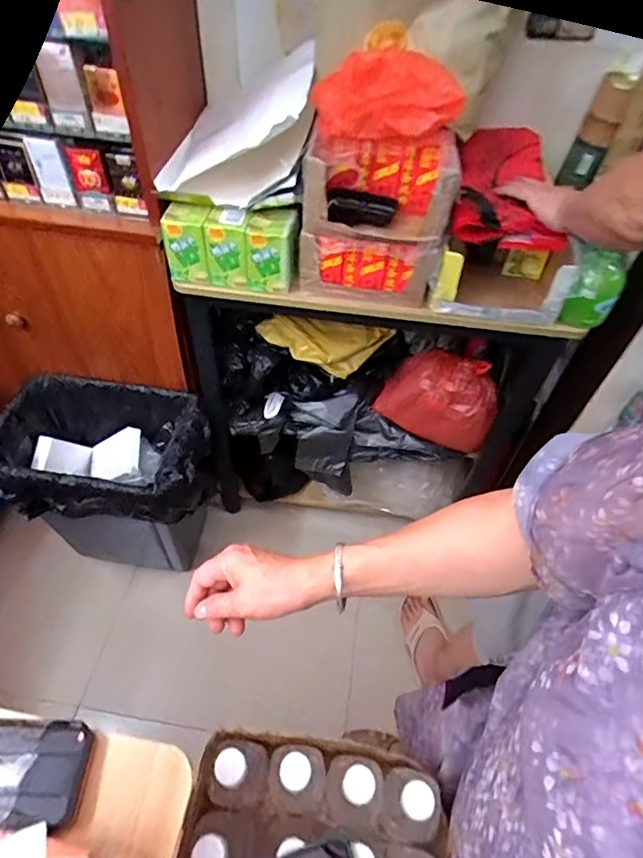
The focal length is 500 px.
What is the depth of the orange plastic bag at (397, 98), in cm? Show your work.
Endpoints: (310, 97), (463, 89)
Physical size ≈ 20.9 cm
Size in the image = √((463 − 310)² + (97 − 89)²) = 153 px
Depth = focal length × physical size ÷ size in the image = 500 × 20.9 ÷ 153 = 68.3 cm
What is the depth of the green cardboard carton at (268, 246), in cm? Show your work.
Endpoints: (271, 209), (271, 293)
Physical size ≈ 13.4 cm
Size in the image = 293 − 209 = 84 px
Depth = focal length × physical size ÷ size in the image = 500 × 13.4 ÷ 84 = 79.8 cm
